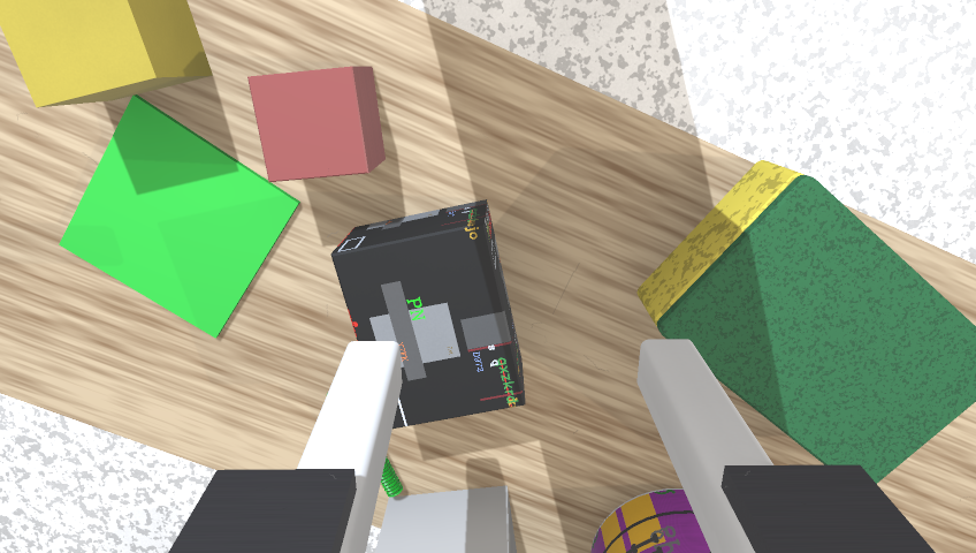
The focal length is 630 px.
Would moving the gripper 0.11 meters in its pointing direction leave it still before the block at (x=318, y=122)? No.
Is the tile at (x=177, y=218) less than 0.09 meters from the gripper's fingertips? No.
The block at (x=318, y=122) — how much sideways and how much up or down to line up? Tell me briefly. Correction is 0.064 meters to the left and 0.052 meters up.
Tell me the sideways distance I'd have to cover to line up with the sponge at (x=816, y=323). Tell me briefly. Something like 0.107 meters to the right.
